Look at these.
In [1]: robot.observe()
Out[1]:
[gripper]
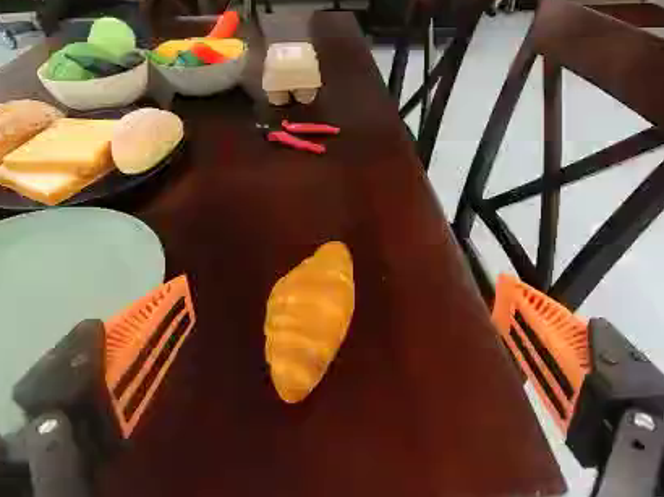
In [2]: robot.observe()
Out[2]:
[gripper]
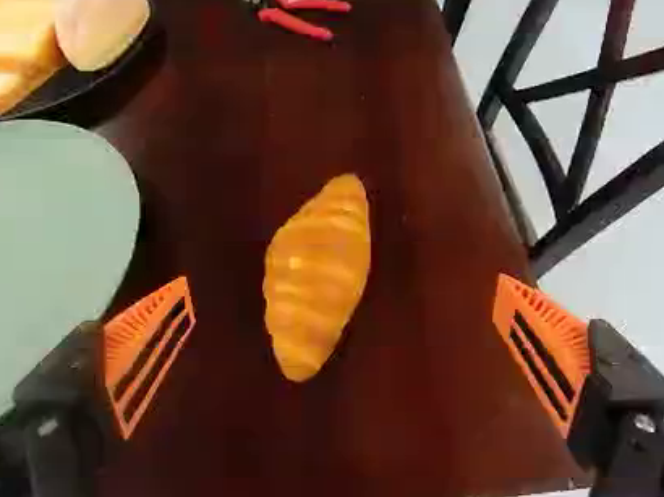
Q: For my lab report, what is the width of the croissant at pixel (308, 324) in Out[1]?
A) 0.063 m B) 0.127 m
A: A
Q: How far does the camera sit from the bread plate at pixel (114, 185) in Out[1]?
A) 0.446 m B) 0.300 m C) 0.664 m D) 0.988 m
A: A
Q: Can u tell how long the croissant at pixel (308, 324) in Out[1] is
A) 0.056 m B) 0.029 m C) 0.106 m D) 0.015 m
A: C
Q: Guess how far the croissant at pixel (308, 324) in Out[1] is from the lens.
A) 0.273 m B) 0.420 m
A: A
